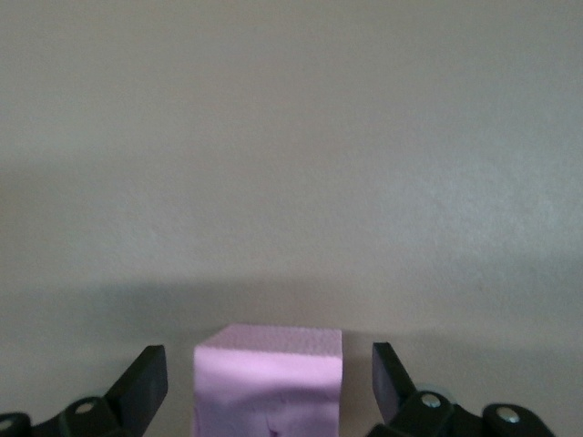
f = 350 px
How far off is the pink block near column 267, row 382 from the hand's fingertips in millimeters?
I estimate 34mm.
